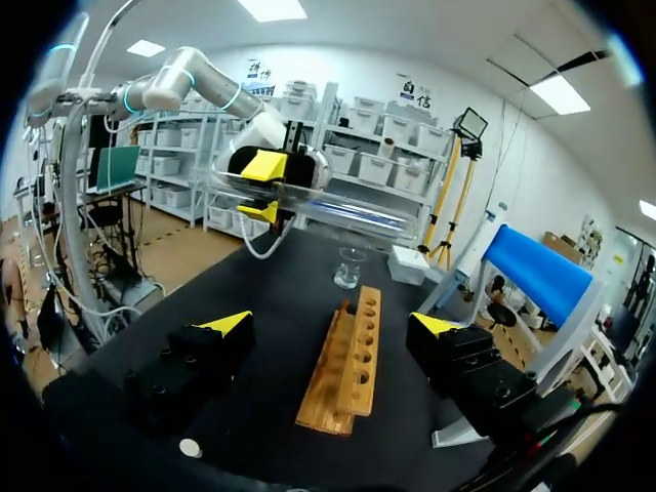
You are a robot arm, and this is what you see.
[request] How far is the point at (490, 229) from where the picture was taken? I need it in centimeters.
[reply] Somewhere near 29.5cm.
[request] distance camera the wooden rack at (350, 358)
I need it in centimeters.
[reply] The wooden rack at (350, 358) sits about 21.5cm away.
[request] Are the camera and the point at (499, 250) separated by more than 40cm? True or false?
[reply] False
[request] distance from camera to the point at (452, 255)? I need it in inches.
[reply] Looks like 93.1in.
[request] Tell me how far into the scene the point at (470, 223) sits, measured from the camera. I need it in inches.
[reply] 87.0in from the camera.
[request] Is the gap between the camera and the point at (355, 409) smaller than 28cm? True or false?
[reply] True
